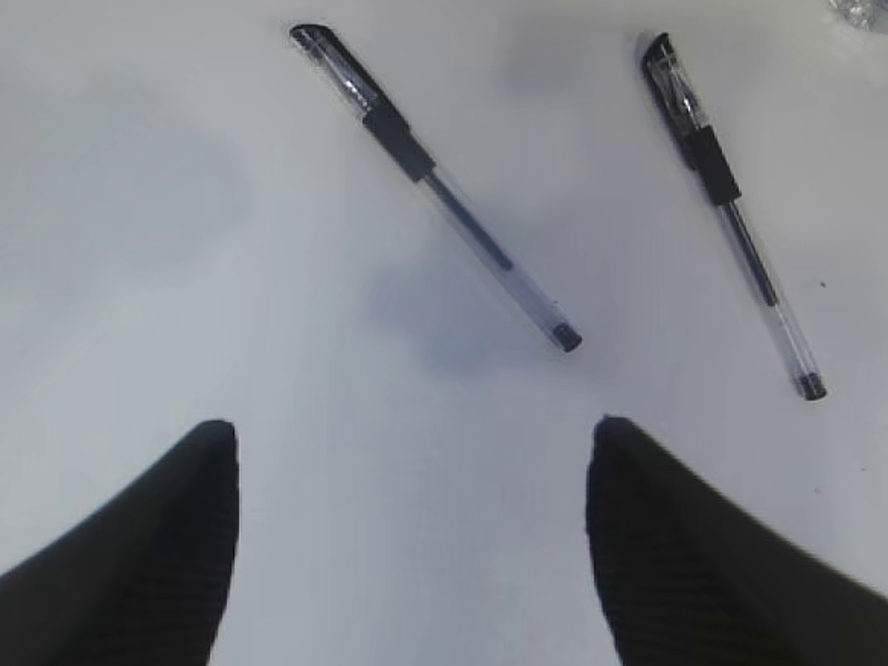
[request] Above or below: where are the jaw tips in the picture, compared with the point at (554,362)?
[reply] below
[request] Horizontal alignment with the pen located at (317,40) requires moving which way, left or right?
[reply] left
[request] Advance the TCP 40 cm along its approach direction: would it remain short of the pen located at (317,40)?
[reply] no
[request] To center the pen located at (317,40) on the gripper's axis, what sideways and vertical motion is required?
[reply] left: 3.3 cm / up: 5.5 cm
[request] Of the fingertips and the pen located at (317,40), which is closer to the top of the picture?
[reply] the pen located at (317,40)
